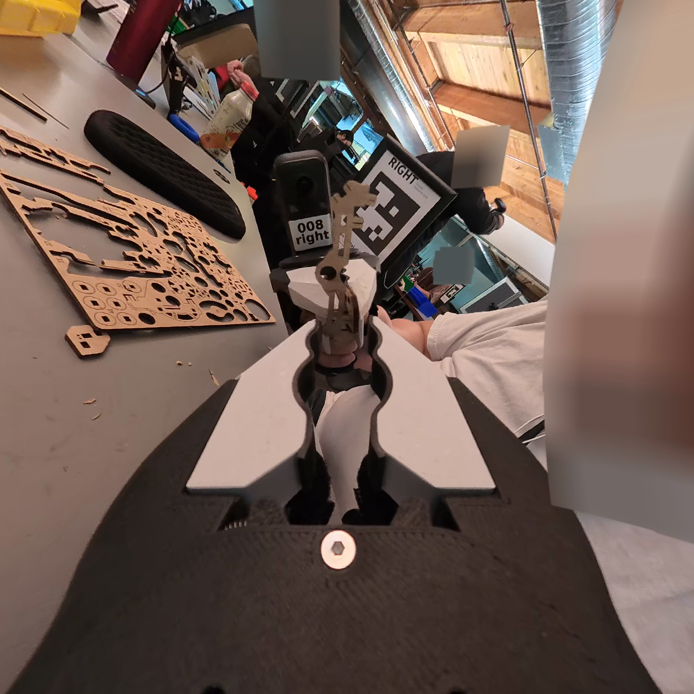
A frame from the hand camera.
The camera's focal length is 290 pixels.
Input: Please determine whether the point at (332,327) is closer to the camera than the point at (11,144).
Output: Yes
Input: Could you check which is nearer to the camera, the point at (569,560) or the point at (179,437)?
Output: The point at (569,560)
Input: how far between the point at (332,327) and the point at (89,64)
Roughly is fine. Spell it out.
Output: Sixty-three centimetres
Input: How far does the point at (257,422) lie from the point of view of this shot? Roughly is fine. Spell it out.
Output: Eight centimetres
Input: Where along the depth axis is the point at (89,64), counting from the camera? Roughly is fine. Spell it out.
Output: Forty-four centimetres
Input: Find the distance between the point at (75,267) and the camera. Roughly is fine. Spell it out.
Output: Eighteen centimetres
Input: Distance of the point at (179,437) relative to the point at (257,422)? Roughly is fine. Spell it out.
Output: Two centimetres
